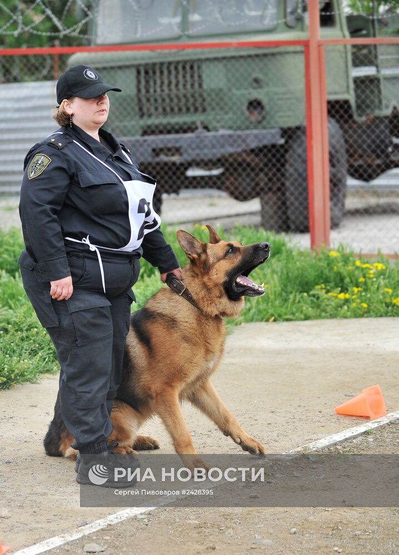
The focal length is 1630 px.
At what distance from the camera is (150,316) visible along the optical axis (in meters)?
8.13

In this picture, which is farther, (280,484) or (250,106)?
(250,106)

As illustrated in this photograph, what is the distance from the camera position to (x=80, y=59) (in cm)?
2108

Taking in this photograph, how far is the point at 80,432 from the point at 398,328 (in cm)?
615

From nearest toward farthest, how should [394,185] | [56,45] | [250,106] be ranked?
[250,106], [394,185], [56,45]

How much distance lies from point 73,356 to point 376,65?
1522 cm

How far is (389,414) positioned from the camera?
366 inches

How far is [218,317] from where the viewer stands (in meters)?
8.09

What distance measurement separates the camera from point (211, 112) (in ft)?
66.1

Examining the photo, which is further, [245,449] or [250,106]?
[250,106]

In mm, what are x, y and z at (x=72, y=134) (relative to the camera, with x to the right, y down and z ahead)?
(-565, -640, 7234)

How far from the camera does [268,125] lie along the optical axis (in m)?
19.7

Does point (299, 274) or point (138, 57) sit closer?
point (299, 274)

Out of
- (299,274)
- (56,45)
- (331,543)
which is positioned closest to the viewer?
(331,543)

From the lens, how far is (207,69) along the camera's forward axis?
66.2ft

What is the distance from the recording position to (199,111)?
66.3 ft

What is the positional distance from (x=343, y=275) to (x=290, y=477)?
745 centimetres

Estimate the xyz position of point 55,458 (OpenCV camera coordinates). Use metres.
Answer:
(-0.74, 0.93, 8.36)

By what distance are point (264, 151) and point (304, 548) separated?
14459 millimetres

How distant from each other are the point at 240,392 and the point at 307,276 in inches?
183

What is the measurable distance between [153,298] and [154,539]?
7.27 feet

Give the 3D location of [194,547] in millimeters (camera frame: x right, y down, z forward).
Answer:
(-20, 1021, 6137)

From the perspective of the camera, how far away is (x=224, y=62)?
2005 cm
